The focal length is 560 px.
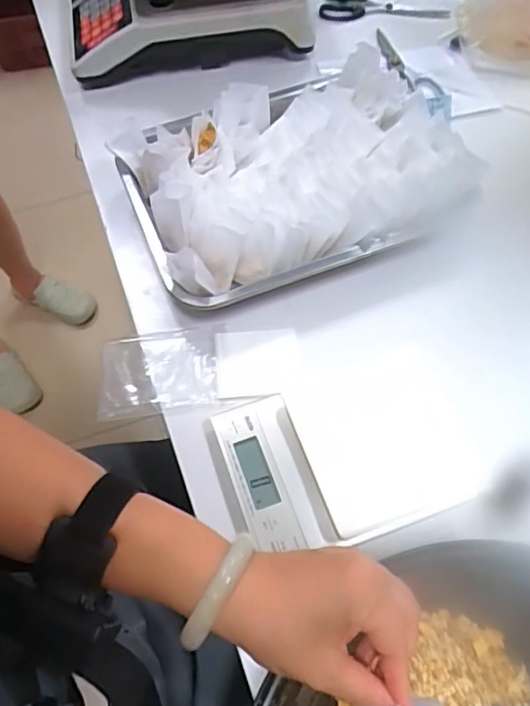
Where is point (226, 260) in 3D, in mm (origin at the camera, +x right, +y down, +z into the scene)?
(-39, -94, 574)

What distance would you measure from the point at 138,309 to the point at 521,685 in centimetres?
46.9

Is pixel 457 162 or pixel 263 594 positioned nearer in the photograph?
pixel 263 594

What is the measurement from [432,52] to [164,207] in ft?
1.527

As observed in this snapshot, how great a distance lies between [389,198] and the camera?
1.914 ft

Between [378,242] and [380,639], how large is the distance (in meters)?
0.380

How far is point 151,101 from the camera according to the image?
2.609ft

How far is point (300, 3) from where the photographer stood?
687mm

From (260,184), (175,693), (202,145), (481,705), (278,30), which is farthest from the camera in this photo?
(278,30)

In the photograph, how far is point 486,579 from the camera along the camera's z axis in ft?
1.428

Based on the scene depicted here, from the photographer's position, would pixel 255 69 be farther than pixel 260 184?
Yes

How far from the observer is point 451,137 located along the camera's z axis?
1.947ft

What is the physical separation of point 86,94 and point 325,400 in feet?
1.839

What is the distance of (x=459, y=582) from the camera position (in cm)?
44.1

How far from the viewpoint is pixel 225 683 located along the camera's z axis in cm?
46.2

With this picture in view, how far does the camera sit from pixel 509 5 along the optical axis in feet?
2.326

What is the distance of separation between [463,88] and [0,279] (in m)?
1.344

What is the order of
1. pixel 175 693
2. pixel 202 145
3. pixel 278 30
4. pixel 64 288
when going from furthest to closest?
pixel 64 288 → pixel 278 30 → pixel 202 145 → pixel 175 693

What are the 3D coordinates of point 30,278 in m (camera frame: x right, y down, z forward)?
(-0.652, -0.206, 1.573)

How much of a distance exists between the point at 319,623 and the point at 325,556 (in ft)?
0.119

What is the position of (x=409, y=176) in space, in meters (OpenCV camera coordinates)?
(0.151, -0.185, 0.593)

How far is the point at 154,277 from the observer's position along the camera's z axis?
0.604 metres

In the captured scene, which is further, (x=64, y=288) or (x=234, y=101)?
(x=64, y=288)
